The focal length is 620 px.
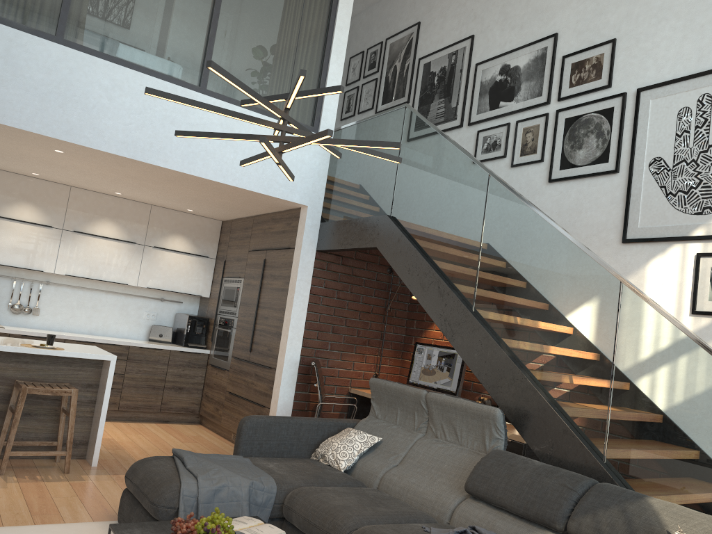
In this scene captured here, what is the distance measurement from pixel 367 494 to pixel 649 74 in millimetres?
3644

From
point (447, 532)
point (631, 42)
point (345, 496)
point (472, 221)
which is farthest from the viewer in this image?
point (631, 42)

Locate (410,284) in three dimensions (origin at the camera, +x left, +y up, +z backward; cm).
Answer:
(-41, -13, -460)

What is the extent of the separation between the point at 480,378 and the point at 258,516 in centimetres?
155

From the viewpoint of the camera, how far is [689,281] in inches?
162

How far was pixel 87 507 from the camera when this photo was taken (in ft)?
12.5

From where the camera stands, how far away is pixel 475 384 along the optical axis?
551 centimetres

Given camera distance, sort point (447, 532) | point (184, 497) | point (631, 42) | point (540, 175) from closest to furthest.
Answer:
1. point (447, 532)
2. point (184, 497)
3. point (631, 42)
4. point (540, 175)

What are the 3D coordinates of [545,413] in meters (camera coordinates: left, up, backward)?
(-1.05, -0.81, -3.43)

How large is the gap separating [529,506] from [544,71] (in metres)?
3.91

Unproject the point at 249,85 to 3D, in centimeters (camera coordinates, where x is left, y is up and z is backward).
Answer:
(95, 163, -552)

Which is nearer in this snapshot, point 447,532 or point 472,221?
point 447,532

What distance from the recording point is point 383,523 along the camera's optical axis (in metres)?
3.05

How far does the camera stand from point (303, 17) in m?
5.83

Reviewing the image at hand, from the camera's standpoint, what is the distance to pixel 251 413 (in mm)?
6000

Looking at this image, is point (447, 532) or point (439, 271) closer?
point (447, 532)

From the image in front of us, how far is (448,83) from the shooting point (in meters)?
6.54

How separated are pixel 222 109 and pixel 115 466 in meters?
3.37

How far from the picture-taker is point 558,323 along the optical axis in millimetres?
3516

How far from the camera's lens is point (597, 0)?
5142 mm

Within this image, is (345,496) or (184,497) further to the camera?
(345,496)

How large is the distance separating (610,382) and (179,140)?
3.75 m

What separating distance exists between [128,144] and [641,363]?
396cm
